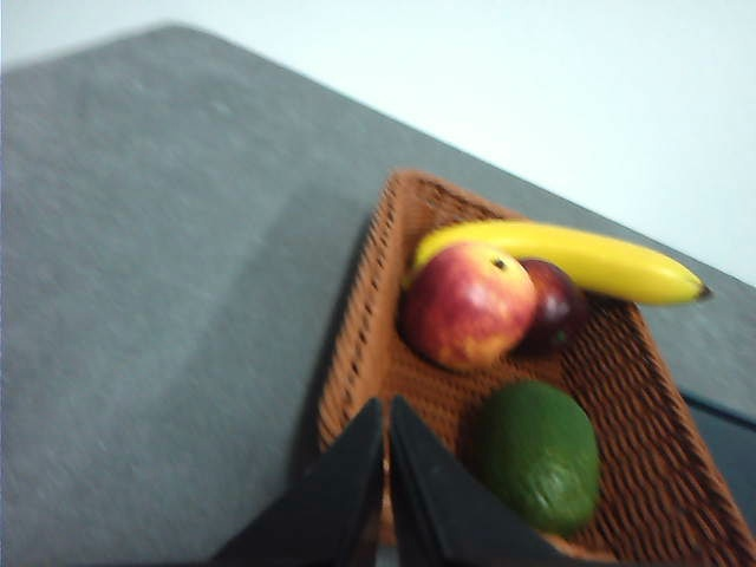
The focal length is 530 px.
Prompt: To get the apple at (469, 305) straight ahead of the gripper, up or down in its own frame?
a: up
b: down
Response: b

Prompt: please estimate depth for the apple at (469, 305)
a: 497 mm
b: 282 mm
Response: b

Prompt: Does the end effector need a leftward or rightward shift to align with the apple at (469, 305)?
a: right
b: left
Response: a

